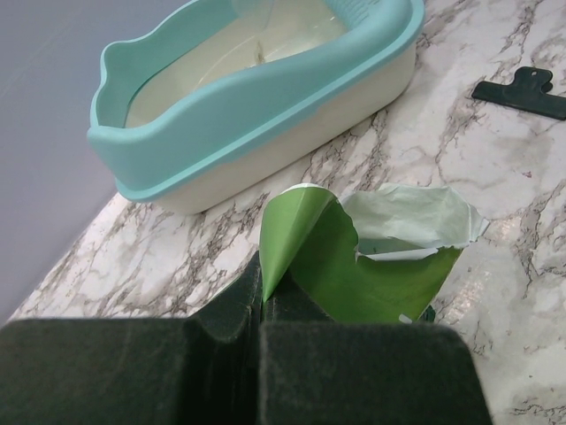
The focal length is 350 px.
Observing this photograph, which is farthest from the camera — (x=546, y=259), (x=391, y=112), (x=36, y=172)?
(x=36, y=172)

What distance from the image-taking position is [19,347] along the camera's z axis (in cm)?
3.2

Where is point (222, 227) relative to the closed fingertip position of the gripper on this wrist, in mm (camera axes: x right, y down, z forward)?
(-84, -3, 346)

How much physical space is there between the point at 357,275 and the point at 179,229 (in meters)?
0.424

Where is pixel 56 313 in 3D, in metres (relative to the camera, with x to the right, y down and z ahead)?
(-0.382, 0.162, 0.570)

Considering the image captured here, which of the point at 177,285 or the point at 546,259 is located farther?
the point at 177,285

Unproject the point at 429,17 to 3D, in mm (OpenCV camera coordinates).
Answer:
(219, -303, 520)

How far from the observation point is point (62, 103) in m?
0.563

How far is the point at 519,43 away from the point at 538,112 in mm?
120

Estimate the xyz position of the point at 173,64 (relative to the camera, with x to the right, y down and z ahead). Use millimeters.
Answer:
(-203, -277, 624)

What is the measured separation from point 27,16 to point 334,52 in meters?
0.452

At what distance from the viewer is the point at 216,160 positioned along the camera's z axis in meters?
0.421

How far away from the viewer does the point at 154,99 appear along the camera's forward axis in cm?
63.7

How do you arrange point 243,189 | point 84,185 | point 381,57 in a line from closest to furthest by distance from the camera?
1. point 381,57
2. point 243,189
3. point 84,185

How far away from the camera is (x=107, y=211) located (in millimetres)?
655

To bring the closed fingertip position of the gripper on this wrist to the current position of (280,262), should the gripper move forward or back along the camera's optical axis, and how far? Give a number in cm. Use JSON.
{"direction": "back", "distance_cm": 4.9}

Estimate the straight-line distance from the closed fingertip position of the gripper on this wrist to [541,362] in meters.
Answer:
0.255

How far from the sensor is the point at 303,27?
62.6cm

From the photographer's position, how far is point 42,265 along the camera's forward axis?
64.3 cm

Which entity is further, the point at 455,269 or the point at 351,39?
the point at 351,39

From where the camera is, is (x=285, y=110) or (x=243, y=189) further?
(x=243, y=189)

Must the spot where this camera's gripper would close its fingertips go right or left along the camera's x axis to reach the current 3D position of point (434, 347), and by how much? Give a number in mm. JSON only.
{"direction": "right", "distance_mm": 20}

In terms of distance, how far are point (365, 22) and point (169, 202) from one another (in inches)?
13.08

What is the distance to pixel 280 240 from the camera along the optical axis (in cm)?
10.2

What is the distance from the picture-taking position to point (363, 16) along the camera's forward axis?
422mm

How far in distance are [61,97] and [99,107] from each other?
12.4 cm

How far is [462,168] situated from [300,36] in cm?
41.3
